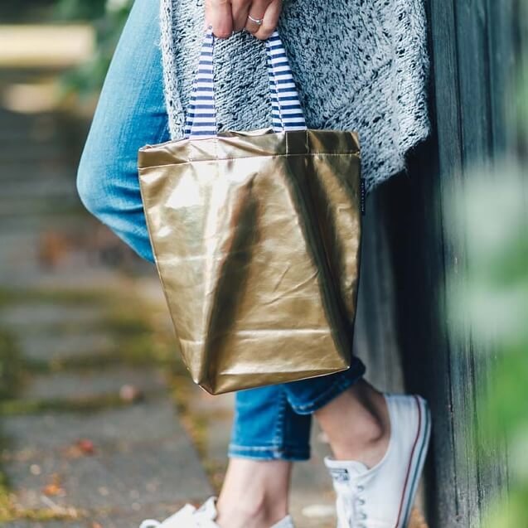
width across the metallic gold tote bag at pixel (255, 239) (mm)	225
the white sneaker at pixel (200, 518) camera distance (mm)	1819
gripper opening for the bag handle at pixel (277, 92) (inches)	4.5
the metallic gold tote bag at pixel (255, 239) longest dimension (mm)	385
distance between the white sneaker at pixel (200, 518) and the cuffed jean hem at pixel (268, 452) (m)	0.123
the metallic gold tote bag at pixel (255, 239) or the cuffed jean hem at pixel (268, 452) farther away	cuffed jean hem
